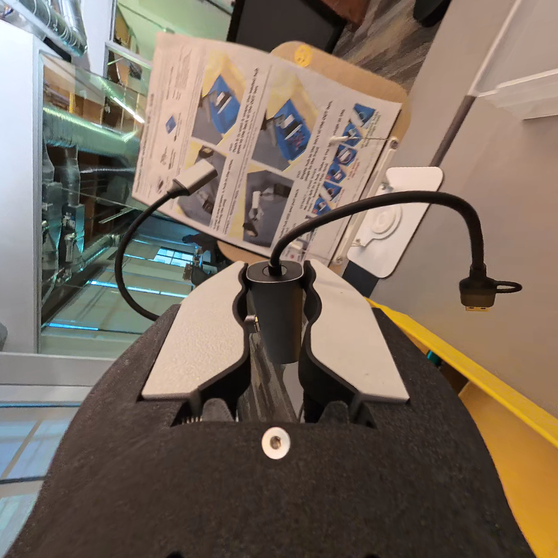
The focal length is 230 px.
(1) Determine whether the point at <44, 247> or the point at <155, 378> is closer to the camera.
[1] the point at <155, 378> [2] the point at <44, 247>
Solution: 1
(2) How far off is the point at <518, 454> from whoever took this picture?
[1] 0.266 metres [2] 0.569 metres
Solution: 1
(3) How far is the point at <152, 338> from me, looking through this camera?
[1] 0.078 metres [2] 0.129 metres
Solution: 1
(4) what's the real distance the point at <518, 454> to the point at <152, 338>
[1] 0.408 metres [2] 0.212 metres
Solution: 1
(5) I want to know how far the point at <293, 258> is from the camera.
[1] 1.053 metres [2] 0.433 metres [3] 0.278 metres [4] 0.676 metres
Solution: 2
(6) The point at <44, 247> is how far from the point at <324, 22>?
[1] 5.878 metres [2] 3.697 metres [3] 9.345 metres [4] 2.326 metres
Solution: 2
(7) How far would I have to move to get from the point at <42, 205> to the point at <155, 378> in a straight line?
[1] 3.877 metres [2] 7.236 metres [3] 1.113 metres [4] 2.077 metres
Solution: 1
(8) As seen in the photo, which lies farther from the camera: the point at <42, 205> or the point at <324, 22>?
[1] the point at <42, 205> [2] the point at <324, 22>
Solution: 1
